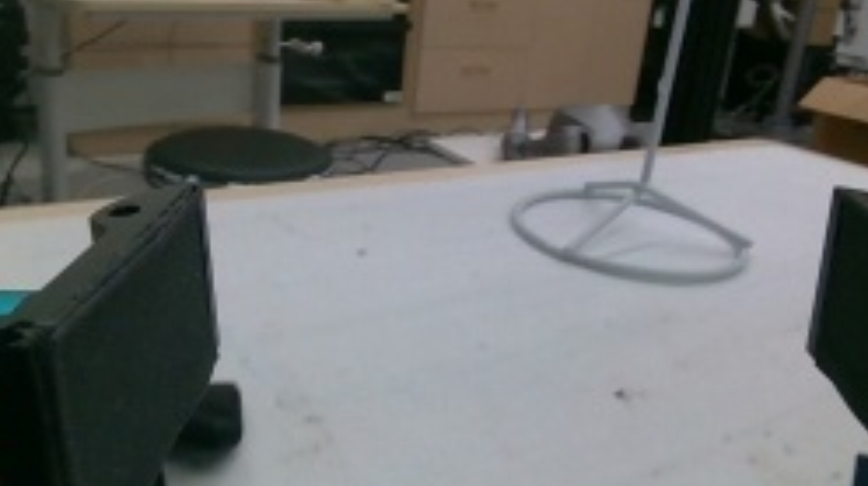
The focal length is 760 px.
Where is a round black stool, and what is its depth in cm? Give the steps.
Pixel: (218, 155)
Opposite edges: (145, 155), (330, 155)
Apparent size = 330 - 145 = 185 px
True size ~ 30.0 cm
Distance from the camera = focal length * true size / apparent size = 760 * 30.0 / 185 = 123.2 cm
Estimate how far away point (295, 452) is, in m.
0.234
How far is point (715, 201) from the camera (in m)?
0.539
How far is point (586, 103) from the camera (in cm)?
345.2
